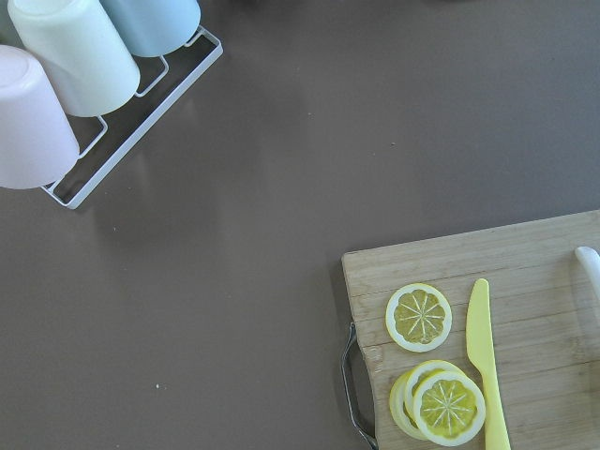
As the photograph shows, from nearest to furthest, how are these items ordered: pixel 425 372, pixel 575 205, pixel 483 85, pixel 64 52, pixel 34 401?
pixel 64 52, pixel 425 372, pixel 34 401, pixel 575 205, pixel 483 85

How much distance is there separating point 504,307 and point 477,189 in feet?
0.38

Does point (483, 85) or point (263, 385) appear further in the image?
point (483, 85)

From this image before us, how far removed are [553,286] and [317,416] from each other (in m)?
0.24

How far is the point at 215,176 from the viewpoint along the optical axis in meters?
0.43

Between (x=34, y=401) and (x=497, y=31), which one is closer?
(x=34, y=401)

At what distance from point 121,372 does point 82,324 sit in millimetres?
58

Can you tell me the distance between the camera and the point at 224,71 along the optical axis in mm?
459

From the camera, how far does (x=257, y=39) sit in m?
0.47

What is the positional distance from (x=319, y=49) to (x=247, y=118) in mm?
109

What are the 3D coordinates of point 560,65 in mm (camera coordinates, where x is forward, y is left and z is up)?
(456, -273, 171)

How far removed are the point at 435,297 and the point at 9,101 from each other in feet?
1.18

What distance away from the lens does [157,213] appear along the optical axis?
42.6 centimetres

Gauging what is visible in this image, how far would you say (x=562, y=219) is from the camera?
405 millimetres

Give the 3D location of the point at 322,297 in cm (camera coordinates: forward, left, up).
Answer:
(40.6, -2.0, -6.5)

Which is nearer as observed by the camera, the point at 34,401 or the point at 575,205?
the point at 34,401

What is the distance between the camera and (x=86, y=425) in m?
0.38

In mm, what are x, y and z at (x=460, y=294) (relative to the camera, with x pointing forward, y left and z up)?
(389, -143, -60)

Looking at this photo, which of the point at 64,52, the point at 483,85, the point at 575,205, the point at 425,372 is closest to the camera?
the point at 64,52

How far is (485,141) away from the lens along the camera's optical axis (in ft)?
1.44

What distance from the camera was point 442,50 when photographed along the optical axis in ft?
1.51

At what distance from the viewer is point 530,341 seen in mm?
379

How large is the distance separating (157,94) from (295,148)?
0.15m
